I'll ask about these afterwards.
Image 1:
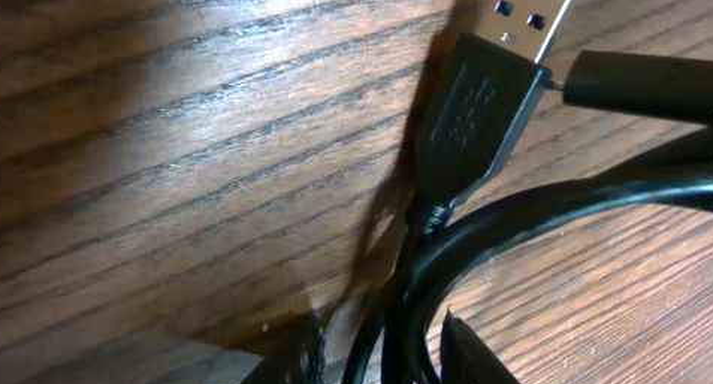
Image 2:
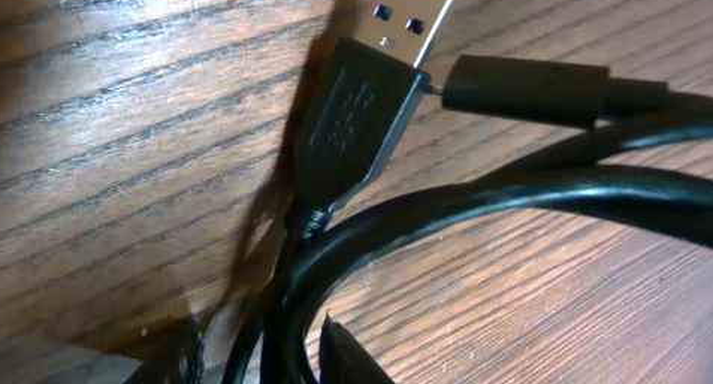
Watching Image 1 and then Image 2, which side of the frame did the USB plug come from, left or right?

right

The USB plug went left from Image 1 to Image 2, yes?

yes

